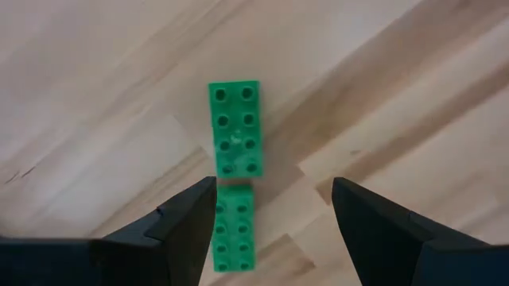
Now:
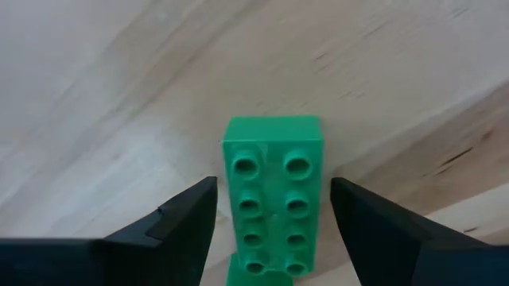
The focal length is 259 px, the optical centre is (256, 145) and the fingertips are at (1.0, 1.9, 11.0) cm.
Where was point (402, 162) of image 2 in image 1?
[307, 107]
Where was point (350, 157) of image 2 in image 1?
[276, 106]
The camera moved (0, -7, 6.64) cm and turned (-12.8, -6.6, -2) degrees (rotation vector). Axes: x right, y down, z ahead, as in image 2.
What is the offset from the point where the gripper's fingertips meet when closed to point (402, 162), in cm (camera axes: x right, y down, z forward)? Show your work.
Match in image 1: (307, 107)
Lens distortion: small
Corrected for the turn = (307, 107) rotated by (12.8, 6.6, 2) degrees = (346, 45)
Parallax in y = 45 - 162 = -117 px
Pixels from centre = 45 - 145 = -100 px
Depth = (focal length * move down - pixels from centre * move ahead) / parallax = (259 * (-7) - (-100) * 6.64) / (-117) = (-1813 - (-664)) / (-117) = -1149 / (-117) = 9.8 cm
Right of the camera = (x - centre x) * depth / focal length = (402 - 256) * 9.8 / 259 = 5.5 cm
Down from the camera = (y - centre y) * depth / focal length = (162 - 145) * 9.8 / 259 = 0.6 cm
Offset = (right, down, depth) - fingertips = (5.5, 0.6, 9.8) - (1.0, 1.9, 11.0) = (4.5, -1.3, -1.2) cm
Between the fingers? maybe
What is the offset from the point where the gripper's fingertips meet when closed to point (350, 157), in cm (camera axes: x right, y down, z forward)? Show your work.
Match in image 1: (276, 106)
Lens distortion: small
Corrected for the turn = (276, 106) rotated by (12.8, 6.6, 2) degrees = (311, 44)
Parallax in y = 44 - 157 = -113 px
Pixels from centre = 44 - 145 = -101 px
Depth = (focal length * move down - pixels from centre * move ahead) / parallax = (259 * (-7) - (-101) * 6.64) / (-113) = (-1813 - (-670.64)) / (-113) = -1142.36 / (-113) = 10.1 cm
Right of the camera = (x - centre x) * depth / focal length = (350 - 256) * 10.1 / 259 = 3.7 cm
Down from the camera = (y - centre y) * depth / focal length = (157 - 145) * 10.1 / 259 = 0.5 cm
Offset = (right, down, depth) - fingertips = (3.7, 0.5, 10.1) - (1.0, 1.9, 11.0) = (2.7, -1.4, -0.9) cm
Between the fingers? maybe
